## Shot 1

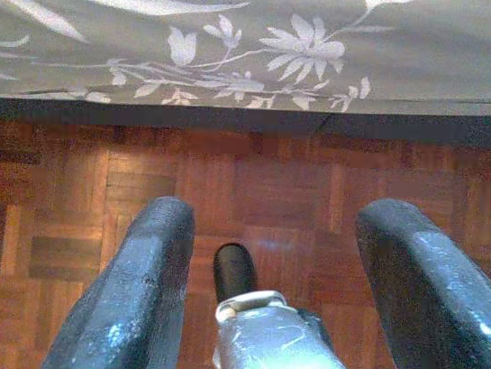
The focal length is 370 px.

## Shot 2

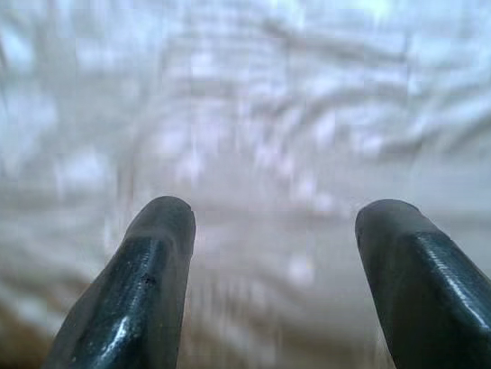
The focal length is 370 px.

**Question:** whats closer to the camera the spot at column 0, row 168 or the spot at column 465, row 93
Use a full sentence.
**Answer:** The spot at column 0, row 168 and the spot at column 465, row 93 differ in depth, and the closer of them is the spot at column 0, row 168.

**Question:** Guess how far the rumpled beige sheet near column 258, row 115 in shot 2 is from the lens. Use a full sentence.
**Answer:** The distance from the camera to the rumpled beige sheet near column 258, row 115 in shot 2 is 0.380m.

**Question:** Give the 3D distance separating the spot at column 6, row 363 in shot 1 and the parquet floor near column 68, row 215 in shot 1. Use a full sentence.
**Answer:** The real-world distance between the spot at column 6, row 363 in shot 1 and the parquet floor near column 68, row 215 in shot 1 is approximately 0.293m.

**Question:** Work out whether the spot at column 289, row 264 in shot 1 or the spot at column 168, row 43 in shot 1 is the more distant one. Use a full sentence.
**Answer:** Comparing the spot at column 168, row 43 in shot 1 and the spot at column 289, row 264 in shot 1, the more distant object is the spot at column 289, row 264 in shot 1.

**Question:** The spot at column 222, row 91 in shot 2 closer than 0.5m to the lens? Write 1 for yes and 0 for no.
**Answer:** 1

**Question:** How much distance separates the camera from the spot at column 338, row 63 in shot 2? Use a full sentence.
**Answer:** The distance between the lens and the spot at column 338, row 63 in shot 2 is 0.418m.

